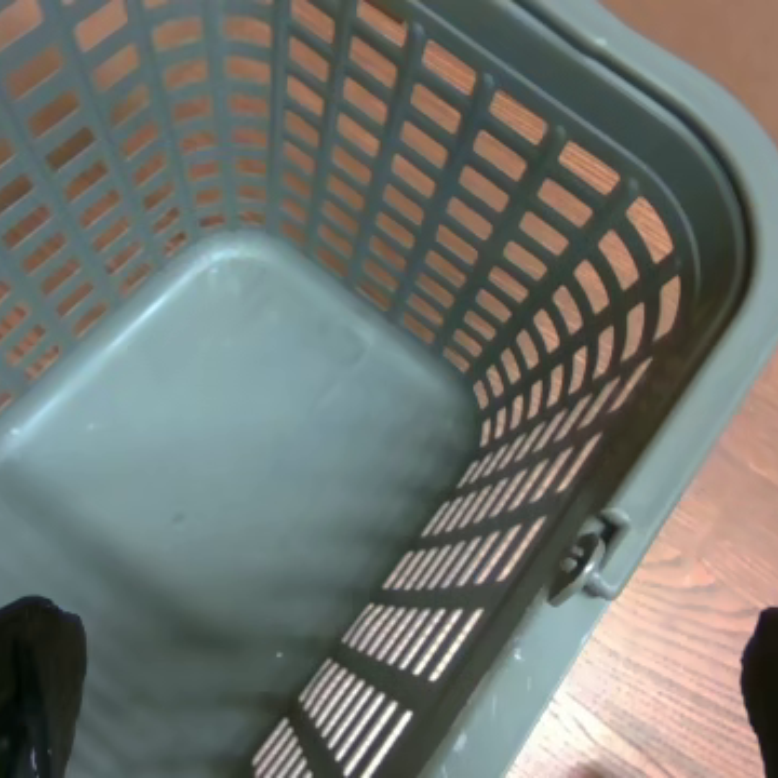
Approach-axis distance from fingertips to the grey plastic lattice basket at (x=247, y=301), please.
37.7 cm.

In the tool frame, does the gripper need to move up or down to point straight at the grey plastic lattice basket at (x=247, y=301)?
Down.

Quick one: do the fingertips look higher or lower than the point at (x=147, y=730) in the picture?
Higher.

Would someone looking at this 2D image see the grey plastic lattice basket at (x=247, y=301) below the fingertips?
No.

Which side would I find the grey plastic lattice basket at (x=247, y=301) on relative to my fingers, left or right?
Left.

